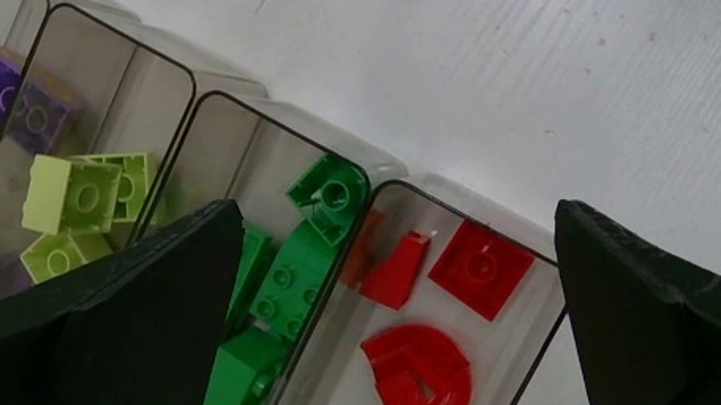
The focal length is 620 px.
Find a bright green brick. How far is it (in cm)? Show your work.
Location: (73, 193)
Edges: (29, 191), (114, 205)
Apparent span = sqrt((114 - 29)^2 + (205 - 191)^2) = 86 px
Physical span ≈ 3.5 cm
Depth = focal length * physical span / apparent span = 620 * 3.5 / 86 = 25.2 cm
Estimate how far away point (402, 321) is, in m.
0.28
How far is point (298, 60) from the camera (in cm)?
28.7
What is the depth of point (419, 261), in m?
0.27
